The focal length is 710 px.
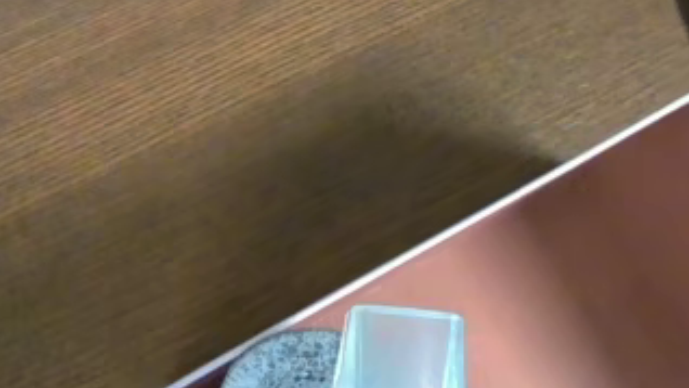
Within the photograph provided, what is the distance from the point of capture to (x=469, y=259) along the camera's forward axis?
27.5cm

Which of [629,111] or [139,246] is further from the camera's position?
[629,111]

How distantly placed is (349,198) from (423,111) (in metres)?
0.048

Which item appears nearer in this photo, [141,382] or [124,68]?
[141,382]

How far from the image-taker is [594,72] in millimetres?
303

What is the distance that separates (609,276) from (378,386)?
20.9 centimetres

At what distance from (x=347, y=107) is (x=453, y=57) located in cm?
5.1

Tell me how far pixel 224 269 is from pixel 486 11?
0.156 m

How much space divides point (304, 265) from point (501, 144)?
96 mm

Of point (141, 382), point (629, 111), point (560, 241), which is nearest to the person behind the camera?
point (141, 382)

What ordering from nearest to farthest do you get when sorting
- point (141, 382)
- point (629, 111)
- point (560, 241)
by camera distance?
point (141, 382), point (560, 241), point (629, 111)

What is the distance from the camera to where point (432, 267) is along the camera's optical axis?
0.273 meters

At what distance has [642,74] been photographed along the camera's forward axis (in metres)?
0.305

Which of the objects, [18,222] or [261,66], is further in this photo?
[261,66]

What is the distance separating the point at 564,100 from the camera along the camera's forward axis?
298 millimetres

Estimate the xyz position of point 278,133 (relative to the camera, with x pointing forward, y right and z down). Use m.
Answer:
(0.283, -0.026, -0.024)

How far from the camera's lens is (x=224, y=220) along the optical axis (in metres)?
0.272

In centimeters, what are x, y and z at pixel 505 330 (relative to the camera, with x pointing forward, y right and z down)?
(27.1, 6.4, 5.4)

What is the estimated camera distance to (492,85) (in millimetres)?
297

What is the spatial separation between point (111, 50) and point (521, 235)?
0.582 ft

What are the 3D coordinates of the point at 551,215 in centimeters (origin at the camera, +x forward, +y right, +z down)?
(28.0, 8.4, 0.9)

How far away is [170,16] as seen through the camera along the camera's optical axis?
0.291 meters

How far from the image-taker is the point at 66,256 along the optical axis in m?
0.263
